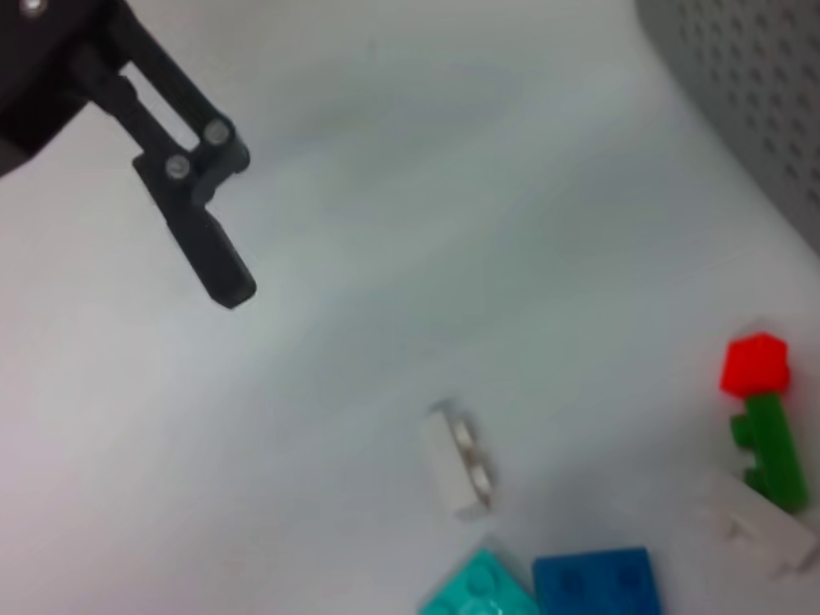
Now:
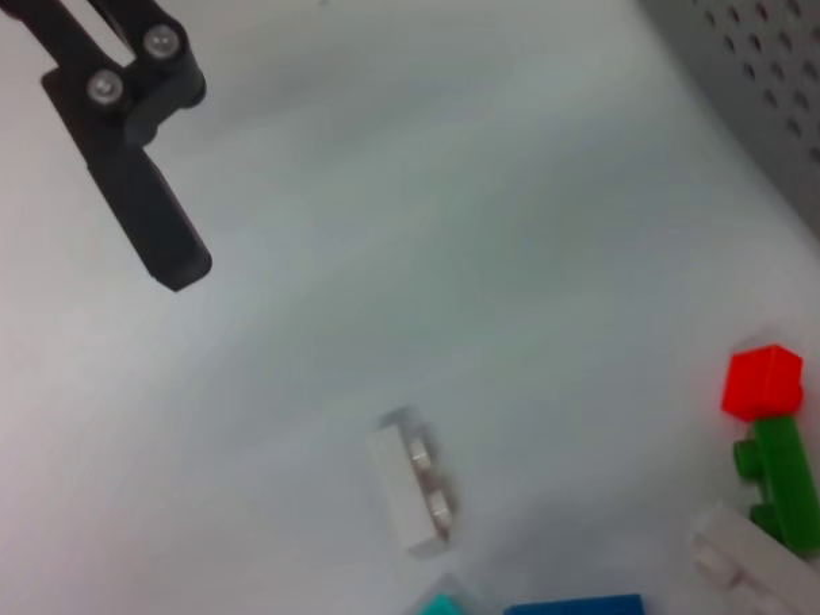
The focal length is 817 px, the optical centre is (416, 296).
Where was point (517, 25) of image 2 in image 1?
[537, 57]
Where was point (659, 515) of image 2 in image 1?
[667, 480]
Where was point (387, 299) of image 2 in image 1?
[431, 304]
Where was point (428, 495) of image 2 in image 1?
[470, 469]
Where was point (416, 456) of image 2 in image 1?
[459, 437]
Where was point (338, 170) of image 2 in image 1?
[385, 193]
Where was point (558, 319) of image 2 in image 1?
[578, 316]
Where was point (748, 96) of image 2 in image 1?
[734, 120]
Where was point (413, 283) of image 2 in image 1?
[452, 289]
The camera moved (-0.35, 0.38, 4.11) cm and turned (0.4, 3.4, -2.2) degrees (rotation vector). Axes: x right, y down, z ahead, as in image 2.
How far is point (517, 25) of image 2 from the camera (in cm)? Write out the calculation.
Same point in image 1: (537, 57)
Lens distortion: small
Corrected for the turn = (537, 57) rotated by (-0.4, -3.4, 2.2) degrees = (497, 69)
Shift in y = 69 - 25 = 44 px
Pixels from centre = 69 - 296 = -227 px
Depth = (focal length * move down - pixels from centre * move ahead) / shift = (817 * 0.38 - (-227) * 4.11) / 44 = (310.46 - (-932.97)) / 44 = 1243.43 / 44 = 28.3 cm
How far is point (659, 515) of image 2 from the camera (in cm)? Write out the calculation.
Same point in image 1: (667, 480)
Lens distortion: small
Corrected for the turn = (667, 480) rotated by (-0.4, -3.4, 2.2) degrees = (608, 491)
Shift in x = 608 - 659 = -51 px
Pixels from centre = 608 - 416 = 192 px
Depth = (focal length * move right - pixels from centre * move ahead) / shift = (817 * (-0.35) - 192 * 4.11) / (-51) = (-285.95 - 789.12) / (-51) = -1075.07 / (-51) = 21.1 cm
